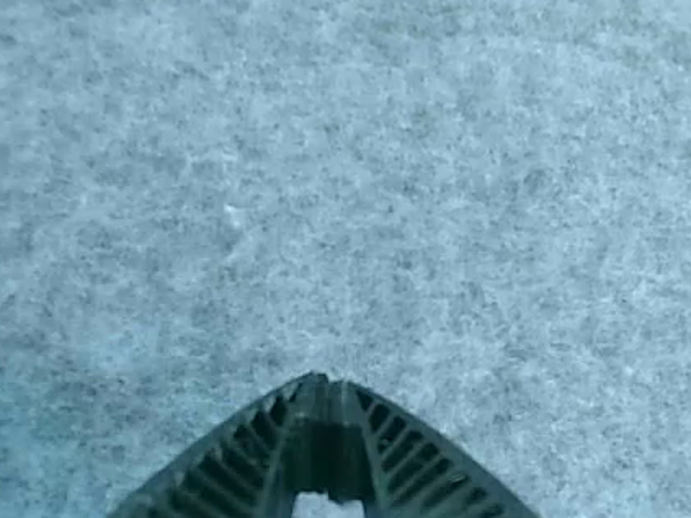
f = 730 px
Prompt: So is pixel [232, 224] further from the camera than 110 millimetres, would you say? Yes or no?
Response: Yes.

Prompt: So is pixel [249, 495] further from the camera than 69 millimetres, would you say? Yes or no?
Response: Yes.

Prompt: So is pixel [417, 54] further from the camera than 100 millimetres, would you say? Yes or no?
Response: Yes.

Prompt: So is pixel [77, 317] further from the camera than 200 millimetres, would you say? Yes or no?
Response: No.

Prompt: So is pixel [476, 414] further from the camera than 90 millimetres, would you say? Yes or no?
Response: Yes.

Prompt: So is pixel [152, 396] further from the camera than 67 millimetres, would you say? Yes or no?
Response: Yes.

